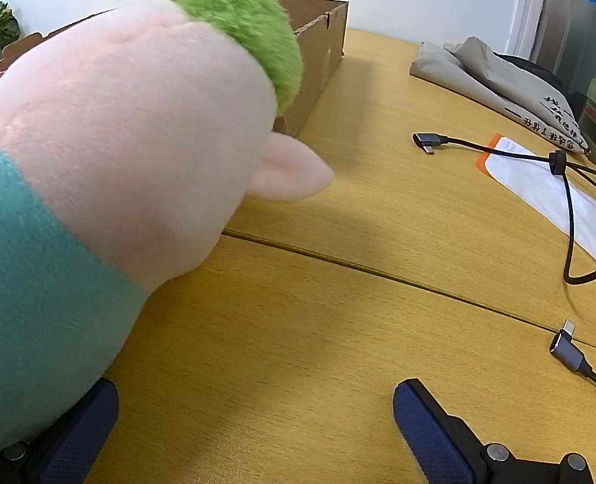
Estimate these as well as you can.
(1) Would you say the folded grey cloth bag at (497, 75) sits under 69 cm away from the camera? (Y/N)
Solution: Y
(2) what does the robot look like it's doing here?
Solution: It may be lining up to pick up the plush toy, but a single frame doesn't confirm that.
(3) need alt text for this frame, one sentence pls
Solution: Wrist-camera view of a wooden tabletop with a pink, teal and green plush toy close up on the left, and cables and grey fabric on the right.
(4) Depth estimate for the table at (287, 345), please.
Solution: Around 12.3 cm
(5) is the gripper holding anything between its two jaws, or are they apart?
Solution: The jaws are spread apart with nothing clamped between them.
